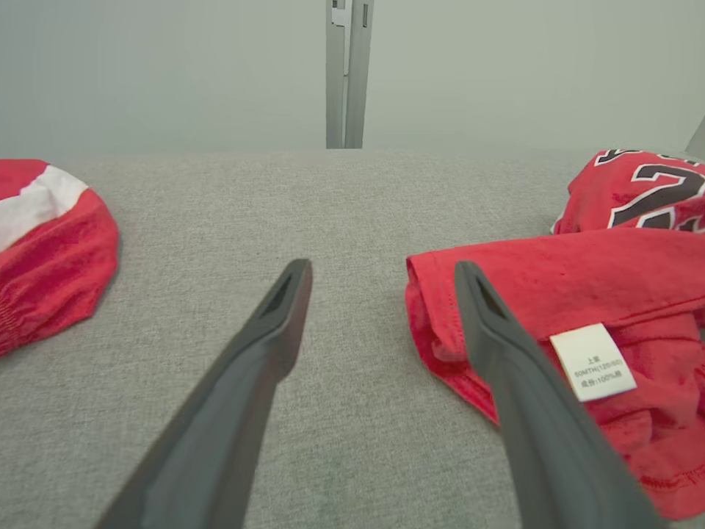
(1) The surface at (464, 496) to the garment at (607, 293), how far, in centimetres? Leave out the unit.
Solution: 11.5
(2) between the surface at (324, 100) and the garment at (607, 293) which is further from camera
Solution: surface at (324, 100)
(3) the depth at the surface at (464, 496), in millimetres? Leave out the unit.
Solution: 151
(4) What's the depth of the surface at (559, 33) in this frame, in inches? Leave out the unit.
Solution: 26.0
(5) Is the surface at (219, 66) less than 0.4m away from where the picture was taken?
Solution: no
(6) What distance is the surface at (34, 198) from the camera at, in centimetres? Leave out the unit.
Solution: 23.1
